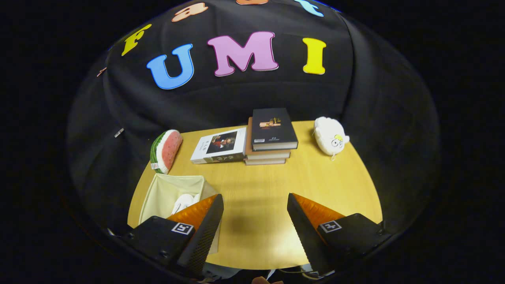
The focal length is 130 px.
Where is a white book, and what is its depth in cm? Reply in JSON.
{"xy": [219, 146], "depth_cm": 55.9}
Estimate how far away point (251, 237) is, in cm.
30.6
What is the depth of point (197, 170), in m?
0.54
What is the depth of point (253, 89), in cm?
69.6
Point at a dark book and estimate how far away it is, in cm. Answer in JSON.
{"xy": [273, 128], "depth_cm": 52.2}
